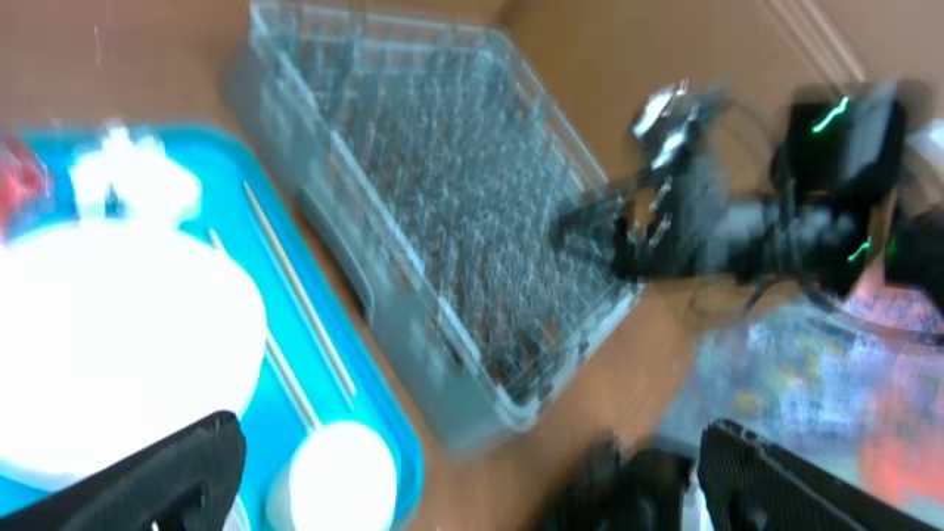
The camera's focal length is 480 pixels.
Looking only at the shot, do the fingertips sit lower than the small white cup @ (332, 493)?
No.
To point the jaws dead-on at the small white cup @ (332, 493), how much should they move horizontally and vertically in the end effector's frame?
Left: 9.3 cm and down: 20.3 cm.
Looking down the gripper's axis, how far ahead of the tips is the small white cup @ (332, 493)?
14.8 cm.
